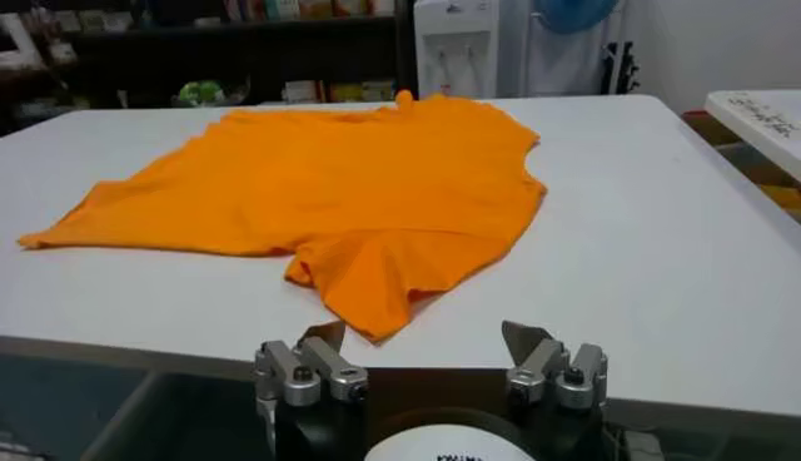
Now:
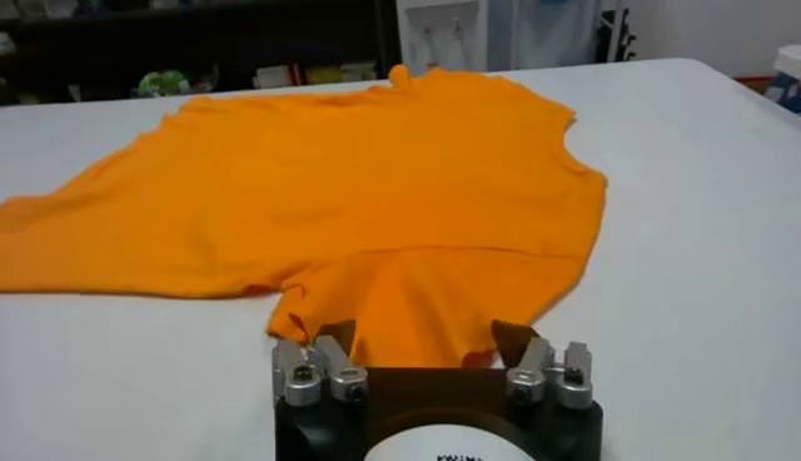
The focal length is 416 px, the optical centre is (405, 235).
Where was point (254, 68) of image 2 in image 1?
[283, 81]
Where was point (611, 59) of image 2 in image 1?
[611, 88]
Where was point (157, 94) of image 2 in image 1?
[195, 102]
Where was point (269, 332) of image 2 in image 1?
[286, 277]
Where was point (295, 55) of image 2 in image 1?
[321, 70]
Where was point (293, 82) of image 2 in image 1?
[318, 95]
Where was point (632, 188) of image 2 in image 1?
[564, 196]
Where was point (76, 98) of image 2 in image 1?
[124, 102]
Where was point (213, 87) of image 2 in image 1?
[245, 97]
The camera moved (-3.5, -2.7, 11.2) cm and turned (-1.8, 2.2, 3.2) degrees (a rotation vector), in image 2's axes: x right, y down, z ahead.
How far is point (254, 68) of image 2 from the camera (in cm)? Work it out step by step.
In image 1: (283, 81)
Lens distortion: small
Without the rotation = (283, 81) rotated by (1.8, -2.2, -3.2) degrees = (255, 72)
Shift in y = 72 - 68 = 4 px, too small to triangulate
Estimated depth ≈ 185.9 cm
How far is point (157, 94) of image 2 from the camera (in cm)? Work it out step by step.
In image 1: (195, 102)
Lens distortion: small
Without the rotation = (195, 102) rotated by (1.8, -2.2, -3.2) degrees = (164, 97)
Shift in x = 164 - 157 = 7 px, too small to triangulate
Estimated depth ≈ 171.6 cm
